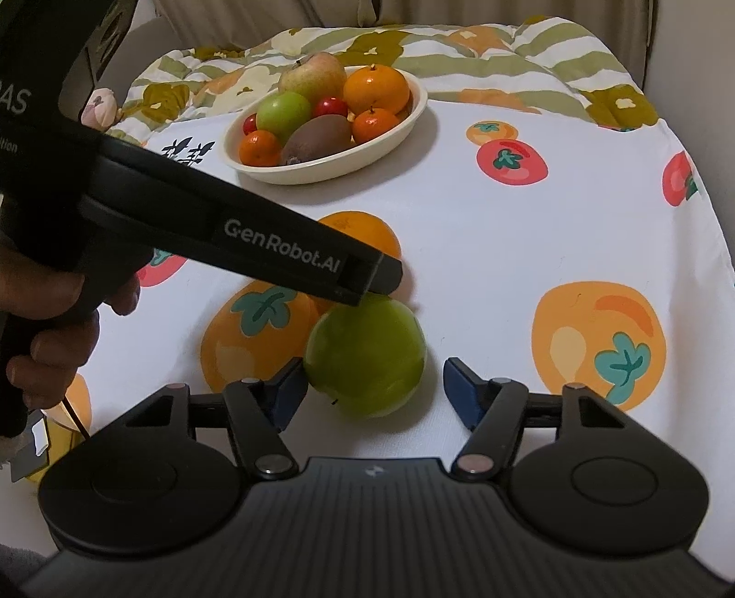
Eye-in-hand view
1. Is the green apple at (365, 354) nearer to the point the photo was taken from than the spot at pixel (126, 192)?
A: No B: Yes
A: No
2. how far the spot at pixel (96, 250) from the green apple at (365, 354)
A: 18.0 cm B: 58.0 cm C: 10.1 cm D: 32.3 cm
C: 10.1 cm
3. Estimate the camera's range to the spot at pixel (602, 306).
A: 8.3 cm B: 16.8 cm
B: 16.8 cm
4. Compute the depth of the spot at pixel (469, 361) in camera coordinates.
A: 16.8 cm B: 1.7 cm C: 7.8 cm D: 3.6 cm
A: 16.8 cm
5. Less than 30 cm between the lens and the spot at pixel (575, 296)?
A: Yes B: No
A: Yes
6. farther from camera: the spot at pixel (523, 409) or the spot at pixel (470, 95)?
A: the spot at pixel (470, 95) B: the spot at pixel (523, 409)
A: the spot at pixel (470, 95)
